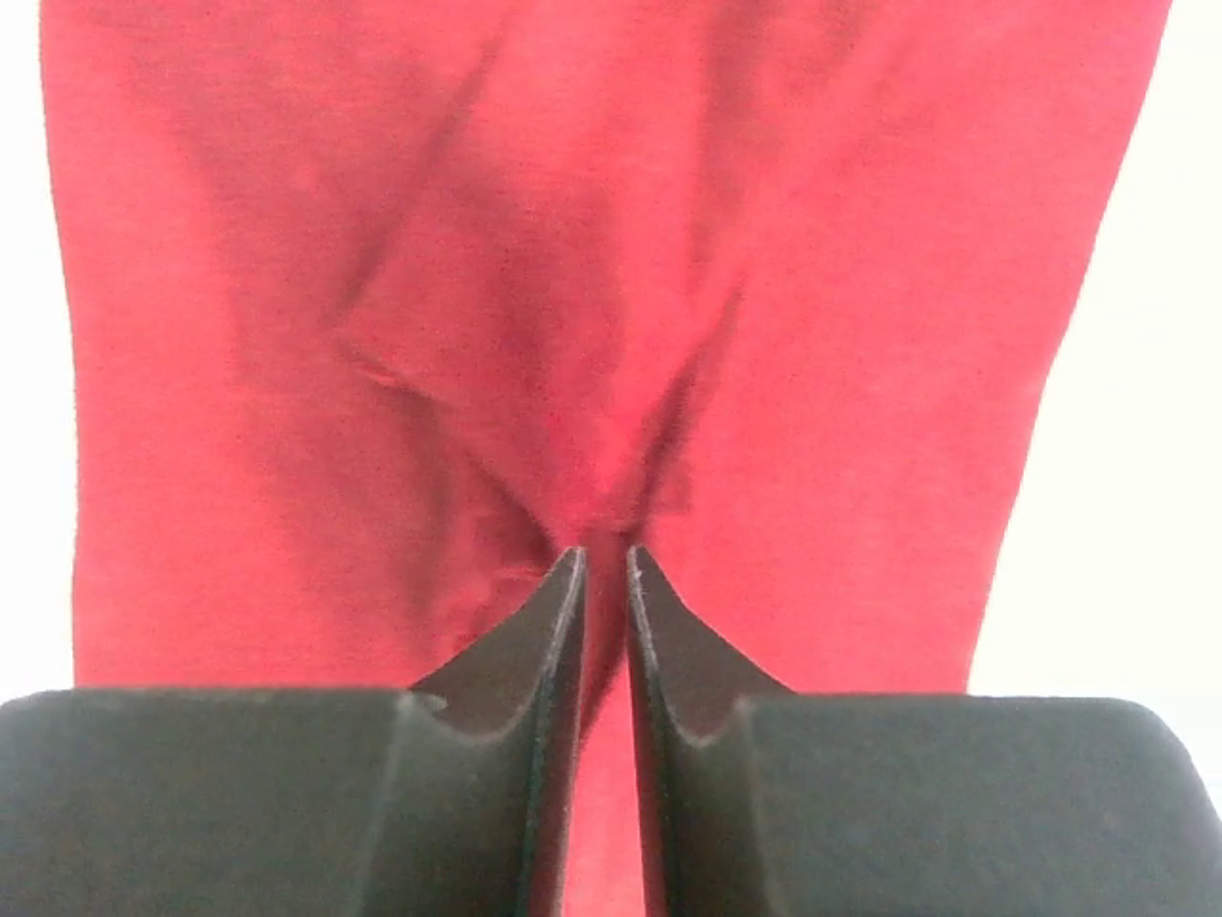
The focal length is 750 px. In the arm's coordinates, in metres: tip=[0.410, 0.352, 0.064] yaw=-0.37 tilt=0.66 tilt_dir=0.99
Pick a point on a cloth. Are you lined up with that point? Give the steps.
Cloth: pixel (455, 291)
Spot straight below the gripper: (582, 511)
Gap right in the picture ≈ -0.028 m
Gap up in the picture ≈ 0.052 m
Picture right, in the arm's axes = (cos(yaw), sin(yaw)) = (cos(-0.37), sin(-0.37)) = (0.932, -0.362)
Picture up, in the arm's axes = (-sin(yaw), cos(yaw)) = (0.362, 0.932)
Move = gap right · picture right + gap up · picture up = -0.028 · (0.932, -0.362) + 0.052 · (0.362, 0.932) = (-0.007, 0.059) m
Goal = tip + move = (0.410, 0.352) + (-0.007, 0.059) = (0.403, 0.411) m
Length of the move = √((-0.007)² + 0.059²) = 0.059 m
Lined up (within 0.02 m)? 0.059 ≥ 0.02, so no
